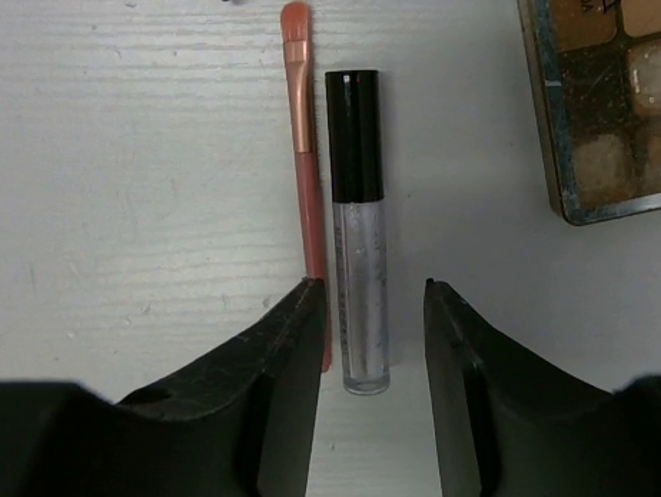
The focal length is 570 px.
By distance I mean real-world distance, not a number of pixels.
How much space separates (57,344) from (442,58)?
0.143 m

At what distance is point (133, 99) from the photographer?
6.15 inches

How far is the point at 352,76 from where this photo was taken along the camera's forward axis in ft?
0.459

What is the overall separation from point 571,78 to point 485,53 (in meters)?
0.023

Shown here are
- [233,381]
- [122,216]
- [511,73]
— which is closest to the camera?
[233,381]

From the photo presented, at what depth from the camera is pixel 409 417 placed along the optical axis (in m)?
0.176

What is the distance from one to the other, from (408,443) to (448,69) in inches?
4.46

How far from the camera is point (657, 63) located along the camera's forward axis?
134 mm

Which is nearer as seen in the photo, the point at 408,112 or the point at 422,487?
the point at 408,112

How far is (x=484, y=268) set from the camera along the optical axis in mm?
160

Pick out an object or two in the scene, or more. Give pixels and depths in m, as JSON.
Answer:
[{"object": "black cap", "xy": [355, 138], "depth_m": 0.144}, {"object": "thin pink brush", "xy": [302, 159], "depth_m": 0.154}]

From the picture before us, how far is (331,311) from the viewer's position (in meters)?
0.167

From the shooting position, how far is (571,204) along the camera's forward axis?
5.61 inches

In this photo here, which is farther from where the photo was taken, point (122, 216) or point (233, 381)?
point (122, 216)

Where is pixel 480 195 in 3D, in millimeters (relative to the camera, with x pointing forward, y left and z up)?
(154, -42, 15)

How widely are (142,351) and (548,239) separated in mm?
126

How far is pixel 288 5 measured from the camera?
14.4 cm

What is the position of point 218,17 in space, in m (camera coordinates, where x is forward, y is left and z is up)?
(0.148, 0.030, 0.061)
